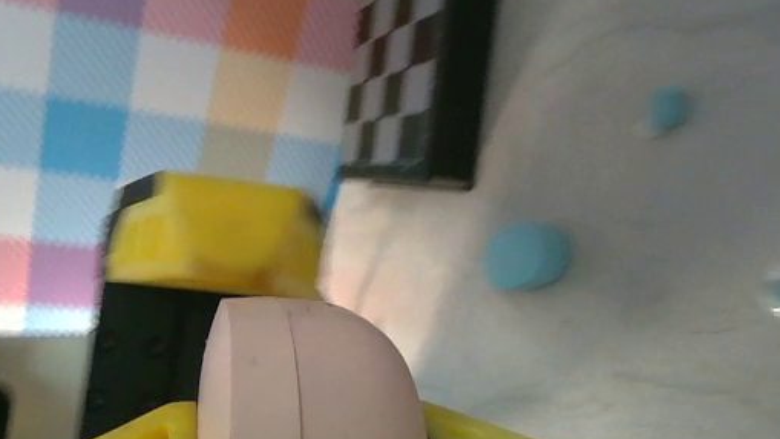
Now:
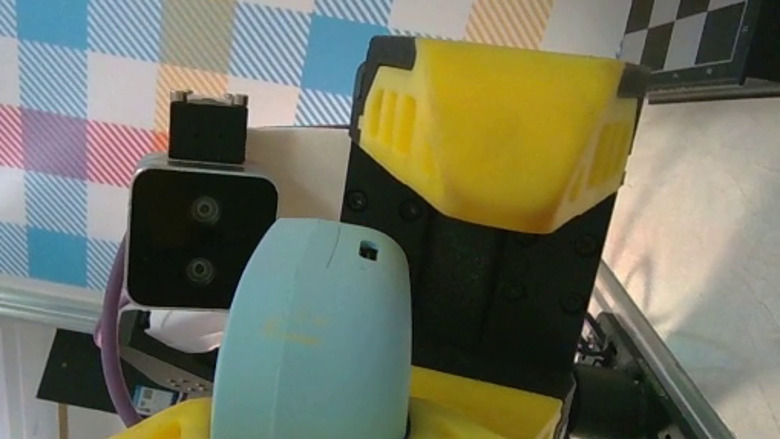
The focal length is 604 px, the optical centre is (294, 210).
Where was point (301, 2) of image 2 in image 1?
[33, 82]
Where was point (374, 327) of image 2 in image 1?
moved
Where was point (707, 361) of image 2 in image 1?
hidden
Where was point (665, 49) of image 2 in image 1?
[374, 143]
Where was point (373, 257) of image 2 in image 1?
moved
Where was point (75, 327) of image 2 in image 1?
out of view
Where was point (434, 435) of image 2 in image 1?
on the gripper
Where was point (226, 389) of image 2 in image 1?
moved
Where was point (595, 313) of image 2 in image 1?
hidden
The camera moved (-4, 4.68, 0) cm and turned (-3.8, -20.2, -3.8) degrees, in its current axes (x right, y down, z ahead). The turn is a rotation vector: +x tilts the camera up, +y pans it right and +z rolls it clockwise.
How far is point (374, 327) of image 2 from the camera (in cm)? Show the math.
Match in image 1: it moved, so can't triangulate
Estimated depth ≈ 7.9 cm
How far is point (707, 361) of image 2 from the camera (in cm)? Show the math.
Match in image 1: hidden, so can't triangulate
Estimated depth ≈ 43.9 cm
